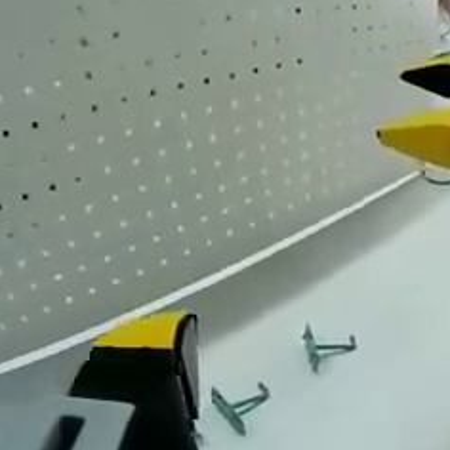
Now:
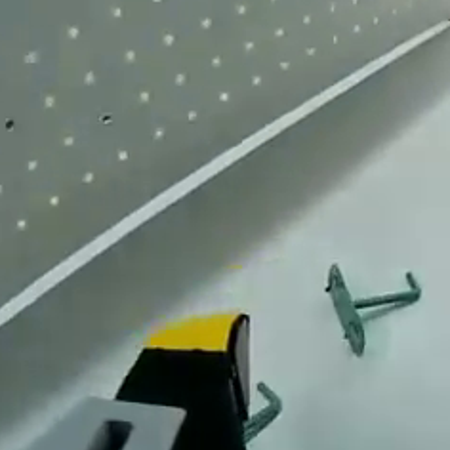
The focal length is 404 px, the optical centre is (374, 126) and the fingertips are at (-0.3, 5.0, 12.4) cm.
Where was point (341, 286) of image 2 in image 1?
[310, 336]
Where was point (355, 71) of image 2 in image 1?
[342, 206]
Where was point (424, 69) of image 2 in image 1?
[392, 209]
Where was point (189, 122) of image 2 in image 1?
[188, 235]
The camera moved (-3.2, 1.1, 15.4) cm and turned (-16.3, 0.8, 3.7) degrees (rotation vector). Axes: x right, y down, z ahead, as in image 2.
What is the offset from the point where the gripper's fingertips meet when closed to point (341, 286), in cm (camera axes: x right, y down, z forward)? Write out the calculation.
Same point in image 1: (310, 336)
Lens distortion: too large to triangulate
Depth by eye ~ 17.4 cm
Right of the camera ~ -1.5 cm
Down from the camera ~ 7.4 cm
From the fingertips = (right, down, depth) - fingertips = (-1.5, 7.4, 17.4) - (-0.3, 5.0, 12.4) = (-1.2, 2.4, 5.0) cm
Between the fingers? no
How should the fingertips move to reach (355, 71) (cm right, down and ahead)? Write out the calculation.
Same point in image 1: (342, 206)
Lens distortion: too large to triangulate
Depth by eye ~ 34.7 cm
Right of the camera = (x - centre x) * depth / focal length = (355 - 374) * 34.7 / 404 = -1.6 cm
Down from the camera = (y - centre y) * depth / focal length = (71 - 126) * 34.7 / 404 = -4.7 cm
From the fingertips = (right, down, depth) - fingertips = (-1.6, -4.7, 34.7) - (-0.3, 5.0, 12.4) = (-1.3, -9.7, 22.3) cm
Between the fingers? no
